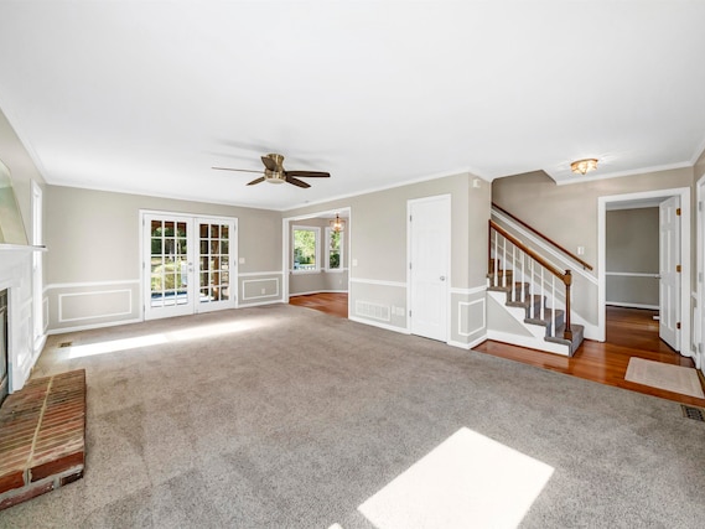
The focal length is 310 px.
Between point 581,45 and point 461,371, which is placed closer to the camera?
point 581,45

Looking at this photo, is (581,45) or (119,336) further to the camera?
(119,336)

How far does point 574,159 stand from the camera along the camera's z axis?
3.54 metres

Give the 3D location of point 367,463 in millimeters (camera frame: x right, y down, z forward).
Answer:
(101, 1233, 1890)

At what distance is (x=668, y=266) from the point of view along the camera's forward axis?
13.0 feet

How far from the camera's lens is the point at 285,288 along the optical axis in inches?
316

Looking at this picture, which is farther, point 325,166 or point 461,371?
point 325,166

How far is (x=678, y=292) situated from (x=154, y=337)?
737 centimetres

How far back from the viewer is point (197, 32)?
66.5 inches

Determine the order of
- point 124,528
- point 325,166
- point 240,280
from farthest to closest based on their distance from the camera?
point 240,280 → point 325,166 → point 124,528

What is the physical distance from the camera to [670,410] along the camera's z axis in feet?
7.73

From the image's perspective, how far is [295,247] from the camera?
9461mm

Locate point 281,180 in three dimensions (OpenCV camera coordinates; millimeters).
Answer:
(-785, -959, 3537)

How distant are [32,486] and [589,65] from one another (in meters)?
3.99

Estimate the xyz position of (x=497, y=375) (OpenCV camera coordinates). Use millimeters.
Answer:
(1543, 1177, 3146)

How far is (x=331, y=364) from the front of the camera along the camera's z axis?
359cm

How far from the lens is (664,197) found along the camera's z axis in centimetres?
399

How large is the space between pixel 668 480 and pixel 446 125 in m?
2.90

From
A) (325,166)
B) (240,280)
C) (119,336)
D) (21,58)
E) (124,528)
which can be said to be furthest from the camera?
(240,280)

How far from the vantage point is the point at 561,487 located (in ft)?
5.36

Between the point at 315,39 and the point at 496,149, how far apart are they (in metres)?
2.42

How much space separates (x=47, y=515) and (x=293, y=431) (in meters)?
1.26

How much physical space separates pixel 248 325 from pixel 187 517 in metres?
4.19
